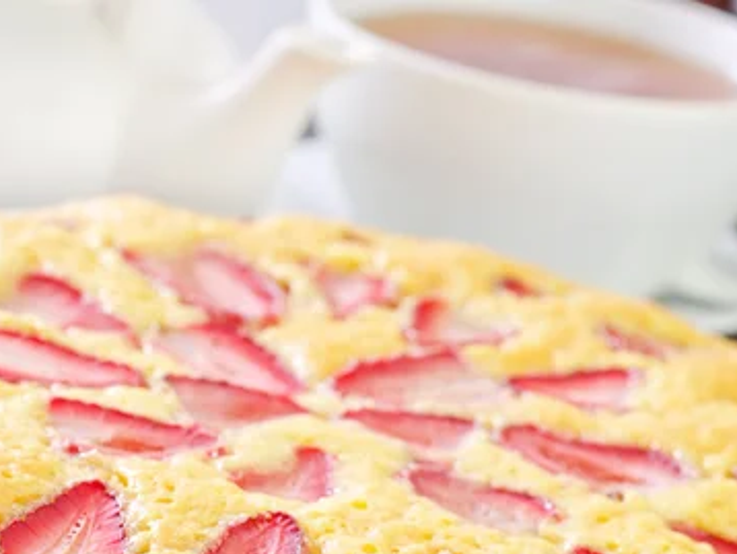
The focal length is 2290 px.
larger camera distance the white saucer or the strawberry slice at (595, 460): The white saucer.
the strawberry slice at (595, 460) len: 32 millimeters.
